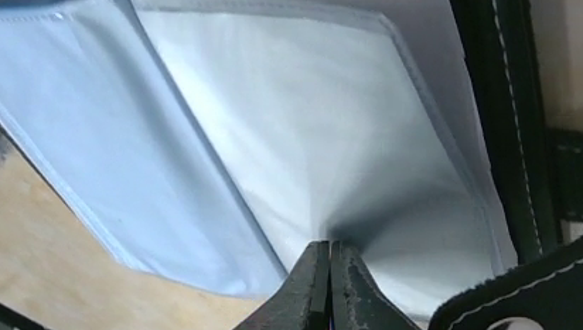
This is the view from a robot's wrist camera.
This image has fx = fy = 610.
(1) Work out how far the point at [426, 173] is from the point at [204, 181]. Use cm.
Solution: 6.0 cm
(2) Which sits in front relative to the camera, the point at [304, 9] or the point at [327, 269]?
Solution: the point at [304, 9]
(3) In this picture, how far from the camera is the point at [204, 181]? Use cm.
Solution: 15.0 cm
(4) At what distance from the camera does the point at [426, 279] appear? Use cm.
Solution: 13.3 cm
(5) The point at [426, 173] nearer to the lens than the point at [153, 139]?
Solution: yes
(6) distance from the point at [327, 269] to the point at [374, 46]? Use cm.
Solution: 4.7 cm
